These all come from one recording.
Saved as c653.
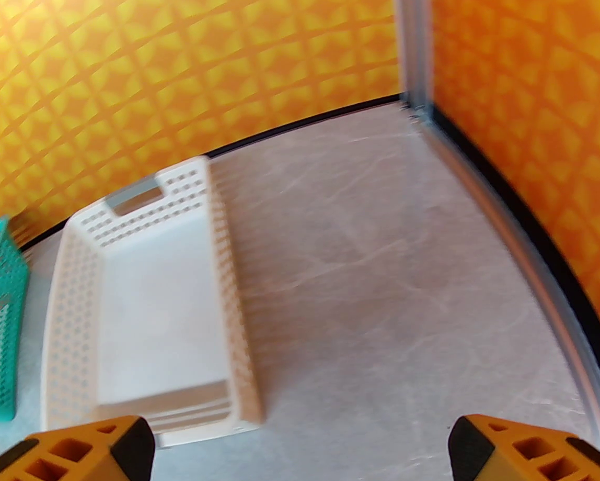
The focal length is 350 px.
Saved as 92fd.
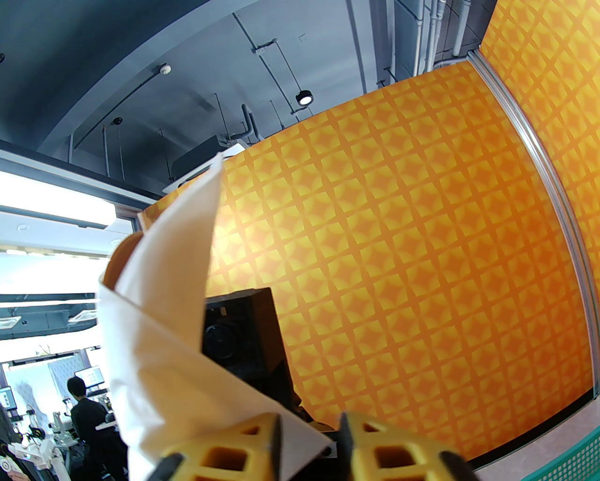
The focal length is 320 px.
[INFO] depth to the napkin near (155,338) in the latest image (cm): 7.5
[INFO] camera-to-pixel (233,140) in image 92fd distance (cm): 287.6
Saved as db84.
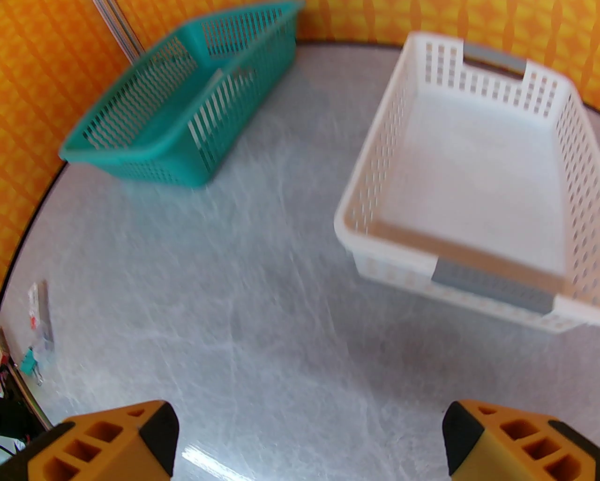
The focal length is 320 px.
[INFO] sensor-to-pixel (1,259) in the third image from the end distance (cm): 38.3
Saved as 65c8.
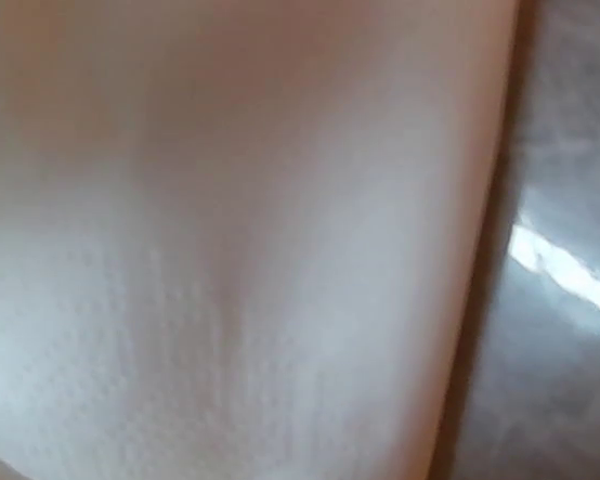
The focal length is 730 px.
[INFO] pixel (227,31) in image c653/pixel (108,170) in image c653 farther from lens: pixel (108,170) in image c653
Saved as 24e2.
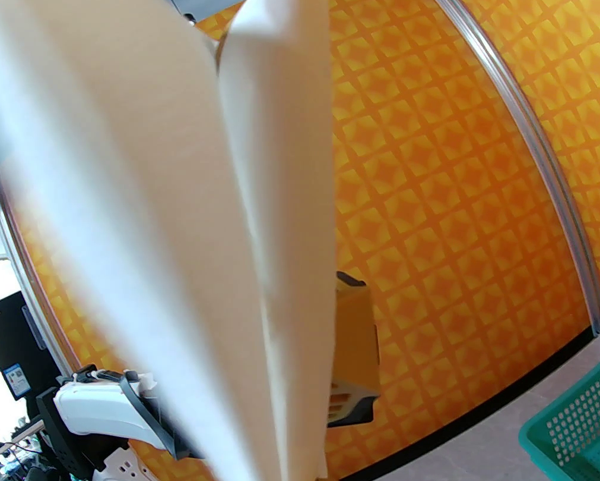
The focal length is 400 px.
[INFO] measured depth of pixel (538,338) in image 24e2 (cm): 68.2
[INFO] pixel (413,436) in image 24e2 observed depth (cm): 67.4
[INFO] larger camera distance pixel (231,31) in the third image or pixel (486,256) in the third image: pixel (231,31) in the third image
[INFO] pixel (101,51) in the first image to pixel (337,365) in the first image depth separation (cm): 6.7
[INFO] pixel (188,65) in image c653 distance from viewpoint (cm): 41.8
